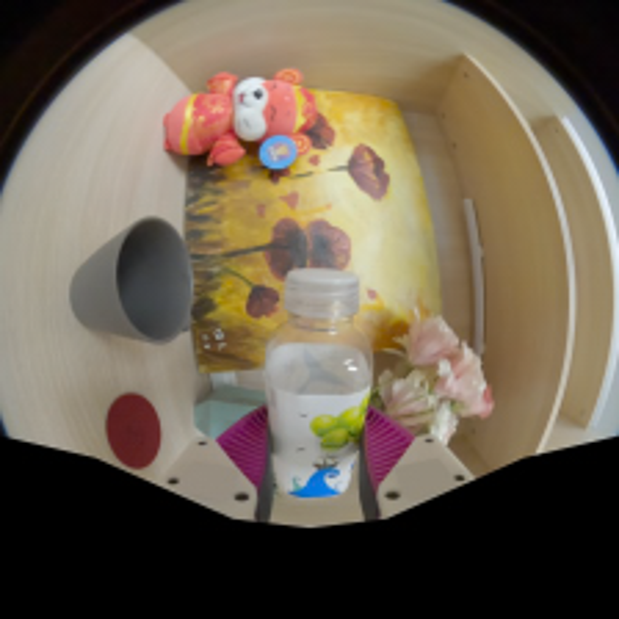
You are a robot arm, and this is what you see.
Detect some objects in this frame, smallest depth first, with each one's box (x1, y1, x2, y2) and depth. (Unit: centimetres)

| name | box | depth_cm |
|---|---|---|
| gray cup | [69, 218, 193, 343] | 17.7 |
| dark red round coaster | [108, 395, 160, 470] | 18.0 |
| pink flower bouquet | [373, 315, 495, 445] | 24.3 |
| light green box | [193, 384, 265, 439] | 29.0 |
| yellow floral placemat | [185, 91, 442, 373] | 34.1 |

